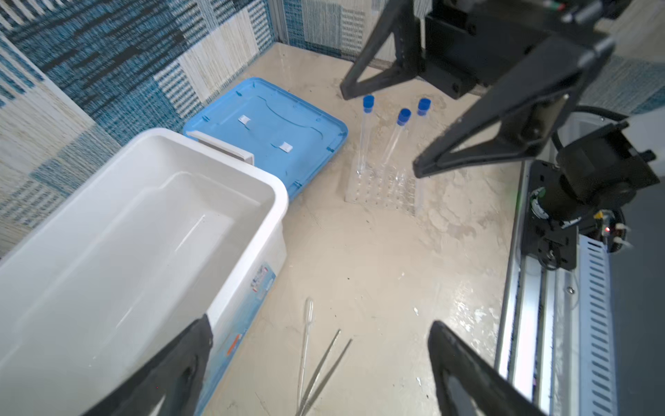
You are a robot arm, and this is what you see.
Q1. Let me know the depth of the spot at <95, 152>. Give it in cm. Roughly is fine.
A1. 46 cm

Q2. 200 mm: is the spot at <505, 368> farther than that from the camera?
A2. yes

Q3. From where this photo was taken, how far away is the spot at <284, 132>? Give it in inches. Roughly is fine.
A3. 21 in

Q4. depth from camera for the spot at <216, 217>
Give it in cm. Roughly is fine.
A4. 44 cm

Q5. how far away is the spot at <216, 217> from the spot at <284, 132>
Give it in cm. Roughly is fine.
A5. 23 cm

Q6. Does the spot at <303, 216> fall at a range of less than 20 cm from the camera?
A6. no

